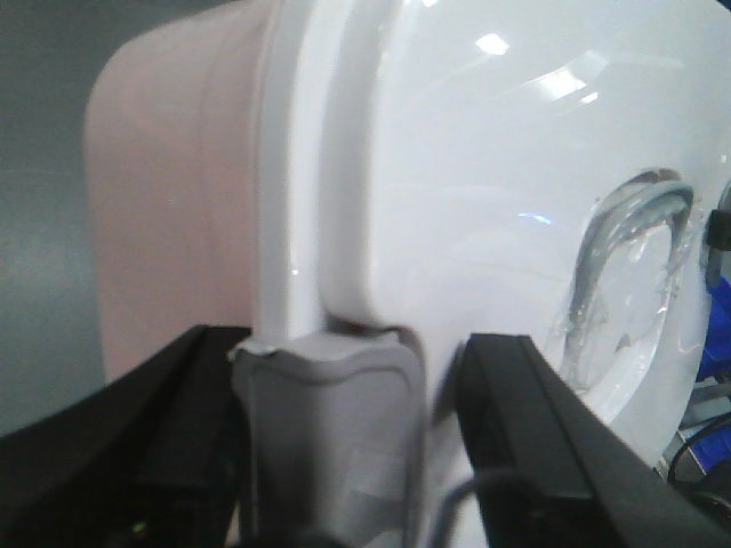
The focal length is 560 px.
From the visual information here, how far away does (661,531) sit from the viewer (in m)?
0.060

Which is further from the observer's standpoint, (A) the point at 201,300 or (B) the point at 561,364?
(B) the point at 561,364

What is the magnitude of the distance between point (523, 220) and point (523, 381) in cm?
4.4

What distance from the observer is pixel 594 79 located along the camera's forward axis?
0.428ft

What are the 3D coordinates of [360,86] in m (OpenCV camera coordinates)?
(0.001, -0.024, 0.085)

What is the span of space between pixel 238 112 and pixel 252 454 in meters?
0.054

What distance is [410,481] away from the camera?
0.350ft

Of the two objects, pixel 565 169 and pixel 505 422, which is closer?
pixel 505 422

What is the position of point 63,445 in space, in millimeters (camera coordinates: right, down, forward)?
(-35, 24, 70)

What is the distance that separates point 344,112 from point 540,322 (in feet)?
0.283

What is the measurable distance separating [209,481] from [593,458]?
50 millimetres

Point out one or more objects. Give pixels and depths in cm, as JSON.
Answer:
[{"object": "bin latch", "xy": [331, 446], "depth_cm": 8.6}]

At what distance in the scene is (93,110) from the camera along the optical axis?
0.462ft

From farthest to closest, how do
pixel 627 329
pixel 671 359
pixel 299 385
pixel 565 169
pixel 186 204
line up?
pixel 671 359 → pixel 627 329 → pixel 565 169 → pixel 186 204 → pixel 299 385

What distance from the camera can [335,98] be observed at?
0.085 metres

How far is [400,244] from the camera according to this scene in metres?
0.095

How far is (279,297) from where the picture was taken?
3.51 inches

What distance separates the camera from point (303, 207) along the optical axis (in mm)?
87
